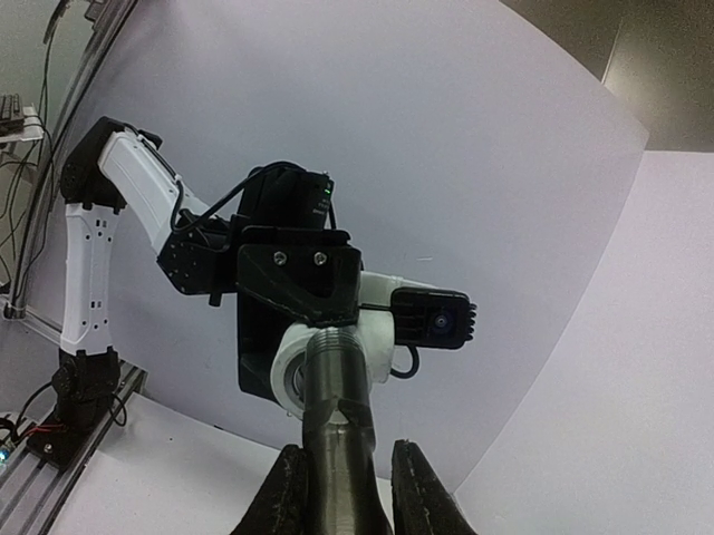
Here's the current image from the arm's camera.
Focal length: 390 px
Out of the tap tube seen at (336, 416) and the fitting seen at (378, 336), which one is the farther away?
Farther: the fitting

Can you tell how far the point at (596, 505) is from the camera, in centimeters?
46.8cm, roughly.

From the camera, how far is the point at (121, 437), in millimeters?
502mm or so.

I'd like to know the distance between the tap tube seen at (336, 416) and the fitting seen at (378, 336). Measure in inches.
The distance is about 2.7in.

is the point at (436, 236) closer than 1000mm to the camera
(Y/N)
Y

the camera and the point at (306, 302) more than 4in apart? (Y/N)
Y

